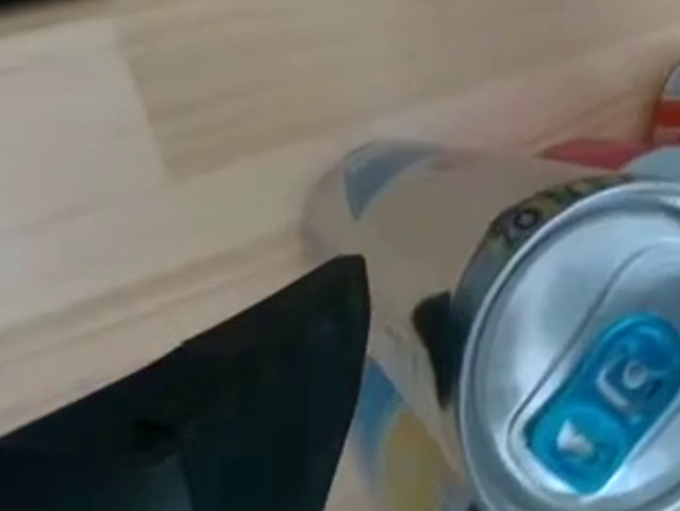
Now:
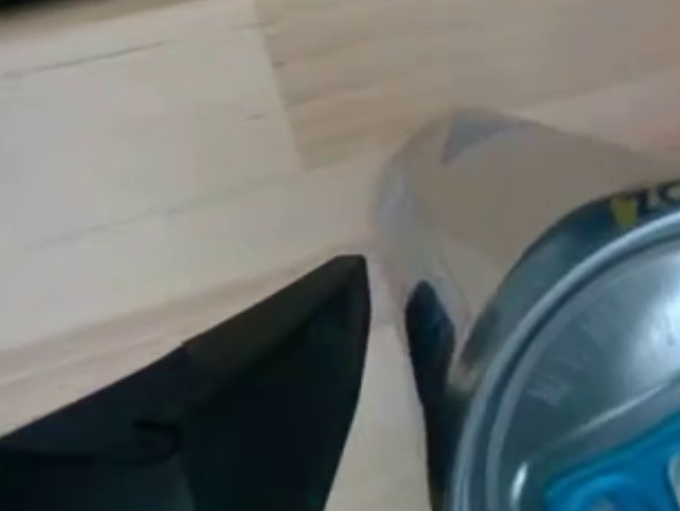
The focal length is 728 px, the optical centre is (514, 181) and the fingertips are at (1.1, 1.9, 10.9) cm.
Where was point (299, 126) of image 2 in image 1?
[168, 139]
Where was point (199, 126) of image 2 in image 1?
[66, 142]
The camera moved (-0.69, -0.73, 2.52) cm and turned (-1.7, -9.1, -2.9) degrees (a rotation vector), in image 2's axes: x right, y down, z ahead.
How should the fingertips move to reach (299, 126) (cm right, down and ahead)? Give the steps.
Same point in image 1: (168, 139)
Lens distortion: small
With the camera's turn undone = (168, 139) rotated by (1.7, 9.1, 2.9) degrees = (303, 107)
Disparity in y = 107 - 126 = -19 px
Pixels from centre = 107 - 181 = -74 px
Depth = (focal length * move down - pixels from centre * move ahead) / disparity = (728 * (-0.73) - (-74) * 2.52) / (-19) = (-531.44 - (-186.48)) / (-19) = -344.96 / (-19) = 18.2 cm
Right of the camera = (x - centre x) * depth / focal length = (299 - 514) * 18.2 / 728 = -5.4 cm
Down from the camera = (y - centre y) * depth / focal length = (126 - 181) * 18.2 / 728 = -1.4 cm
From the fingertips = (right, down, depth) - fingertips = (-5.4, -1.4, 18.2) - (1.1, 1.9, 10.9) = (-6.5, -3.3, 7.3) cm
Would closing now pinch that exact spot? no
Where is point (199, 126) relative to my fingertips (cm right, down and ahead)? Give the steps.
Same point in image 1: (66, 142)
Lens distortion: small
With the camera's turn undone = (66, 142) rotated by (1.7, 9.1, 2.9) degrees = (214, 106)
Disparity in y = 106 - 126 = -20 px
Pixels from centre = 106 - 181 = -75 px
Depth = (focal length * move down - pixels from centre * move ahead) / disparity = (728 * (-0.73) - (-75) * 2.52) / (-20) = (-531.44 - (-189)) / (-20) = -342.44 / (-20) = 17.1 cm
Right of the camera = (x - centre x) * depth / focal length = (199 - 514) * 17.1 / 728 = -7.4 cm
Down from the camera = (y - centre y) * depth / focal length = (126 - 181) * 17.1 / 728 = -1.3 cm
From the fingertips = (right, down, depth) - fingertips = (-7.4, -1.3, 17.1) - (1.1, 1.9, 10.9) = (-8.5, -3.2, 6.2) cm
Would closing now pinch that exact spot? no
